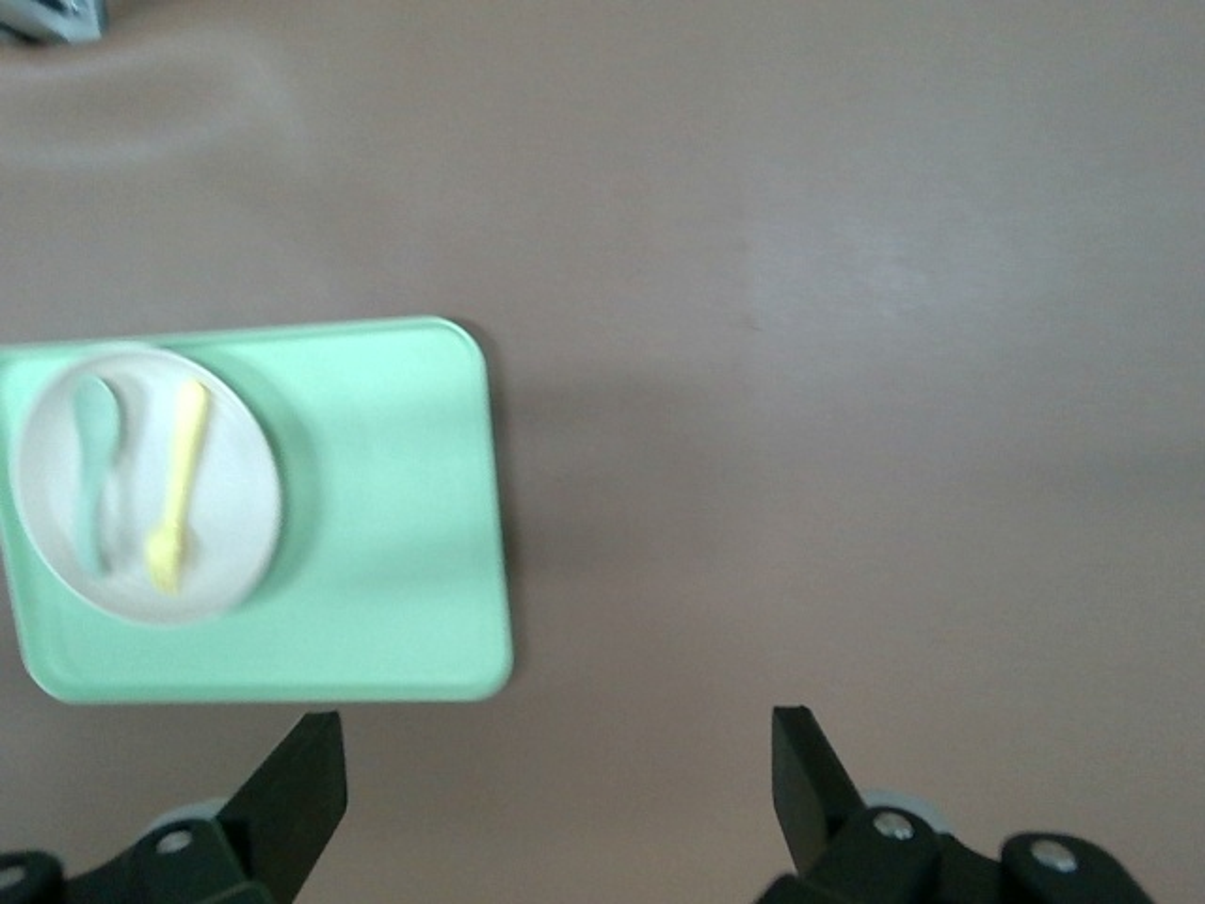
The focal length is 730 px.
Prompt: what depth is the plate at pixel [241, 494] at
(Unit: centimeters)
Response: 51.2 cm.

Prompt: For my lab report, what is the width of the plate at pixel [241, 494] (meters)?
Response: 0.190 m.

